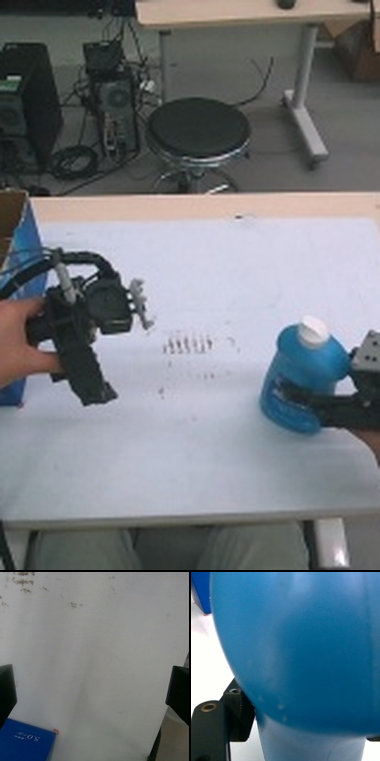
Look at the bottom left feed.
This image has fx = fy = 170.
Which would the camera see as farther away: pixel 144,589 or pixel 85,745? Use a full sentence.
Between pixel 85,745 and pixel 144,589, the one that lies farther from the camera is pixel 85,745.
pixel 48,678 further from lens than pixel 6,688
yes
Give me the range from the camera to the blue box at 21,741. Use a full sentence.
From the viewpoint of this photo, the blue box at 21,741 is 0.219m away.
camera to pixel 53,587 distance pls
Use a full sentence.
In camera coordinates, pixel 53,587 has a depth of 0.223m.
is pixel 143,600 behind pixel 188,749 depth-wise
no
